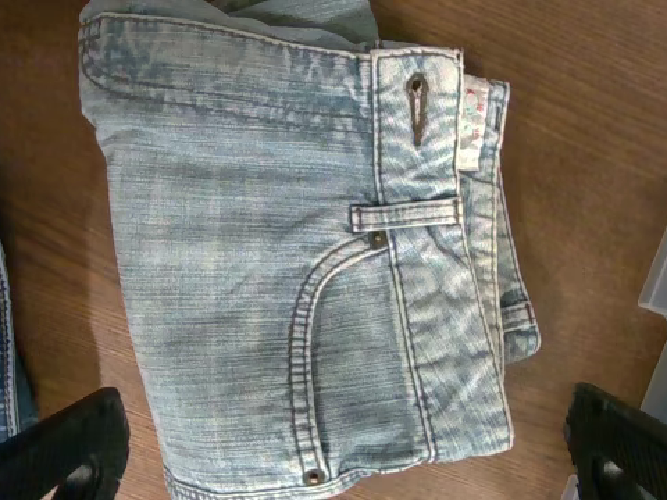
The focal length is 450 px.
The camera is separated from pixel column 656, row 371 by 23.9 centimetres.
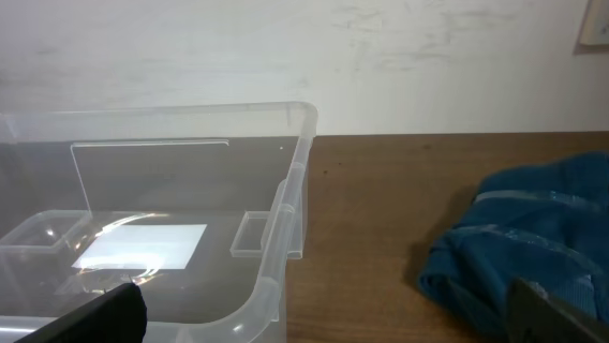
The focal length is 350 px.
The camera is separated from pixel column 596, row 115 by 55.8 centimetres.
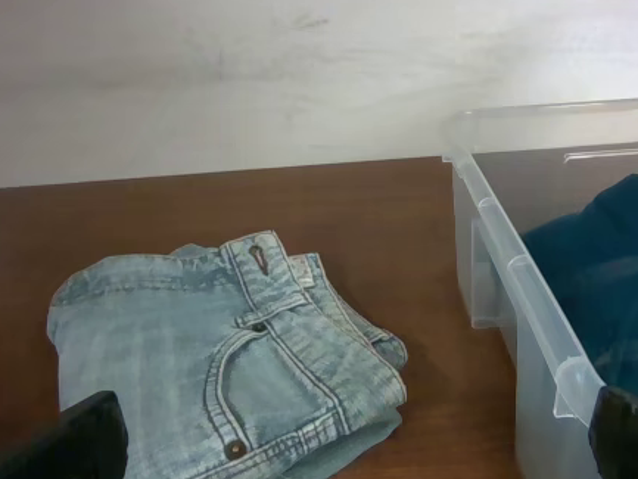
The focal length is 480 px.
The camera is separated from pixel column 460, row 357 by 32.4 centimetres.
